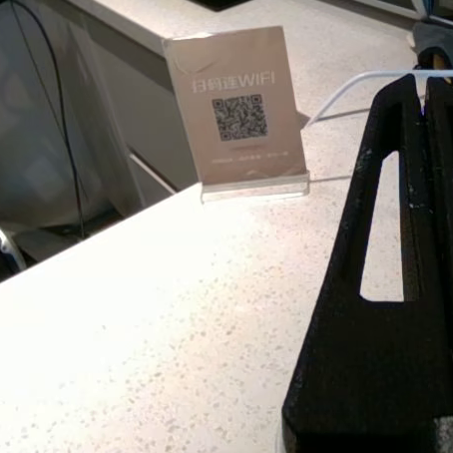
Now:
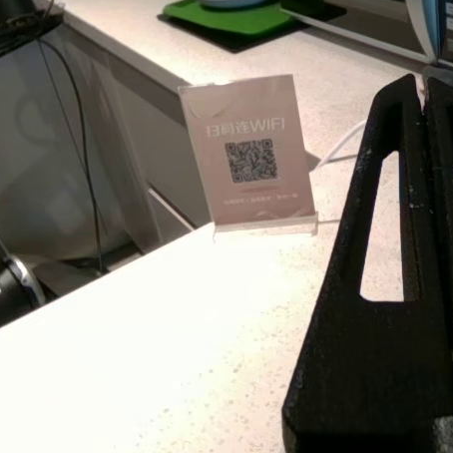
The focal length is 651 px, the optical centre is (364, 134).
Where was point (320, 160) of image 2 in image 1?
[310, 118]
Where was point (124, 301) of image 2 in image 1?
[109, 264]
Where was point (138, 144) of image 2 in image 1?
[118, 108]
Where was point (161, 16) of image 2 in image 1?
out of view
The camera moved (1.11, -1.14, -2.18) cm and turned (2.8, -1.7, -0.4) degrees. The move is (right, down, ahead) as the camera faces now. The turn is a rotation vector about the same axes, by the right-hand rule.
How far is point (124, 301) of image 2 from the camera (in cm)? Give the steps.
Match in image 1: (109, 264)
Lens distortion: small
With the camera's turn undone = (109, 264) rotated by (-2.8, 1.7, 0.4) degrees = (127, 294)
Shift in y = 294 − 301 = -7 px, too small to triangulate
Depth by eye ≈ 56.6 cm
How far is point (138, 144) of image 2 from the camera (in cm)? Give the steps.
Match in image 1: (118, 108)
Lens distortion: small
With the camera's turn undone = (118, 108) rotated by (-2.8, 1.7, 0.4) degrees = (140, 138)
Shift in y = 138 − 144 = -6 px, too small to triangulate
Depth by eye ≈ 143.0 cm
